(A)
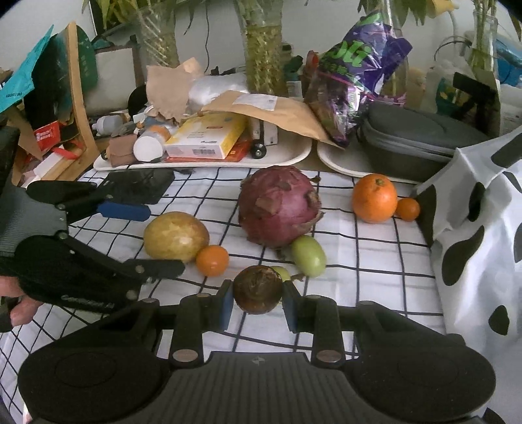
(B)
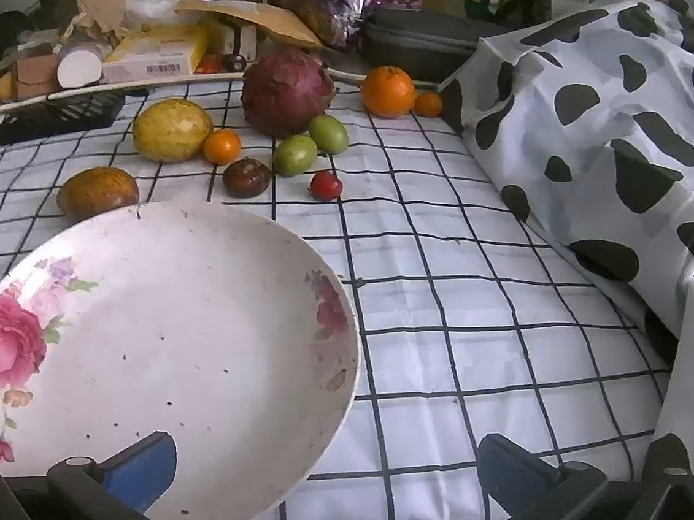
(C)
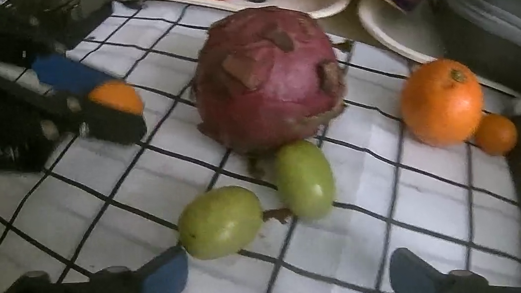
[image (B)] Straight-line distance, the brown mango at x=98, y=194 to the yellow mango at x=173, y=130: 84 millimeters.
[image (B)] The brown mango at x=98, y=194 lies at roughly 264 millimeters from the camera.
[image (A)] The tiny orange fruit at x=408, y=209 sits 236 millimeters from the camera.
